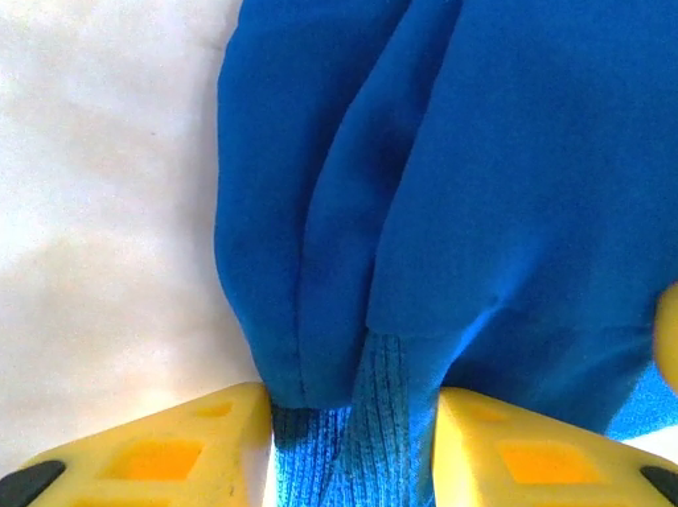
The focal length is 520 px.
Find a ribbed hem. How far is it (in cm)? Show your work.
Position in the image: (345, 475)
Edges: (275, 439), (409, 433)
Apparent size = √((409 - 275)² + (439 - 433)²) = 134 px
Actual size ≈ 2.3 cm
Depth = focal length × actual size / apparent size = 520 × 2.3 / 134 = 8.9 cm
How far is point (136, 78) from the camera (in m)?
0.08
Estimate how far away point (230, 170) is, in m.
0.08
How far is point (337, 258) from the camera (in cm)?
7.8
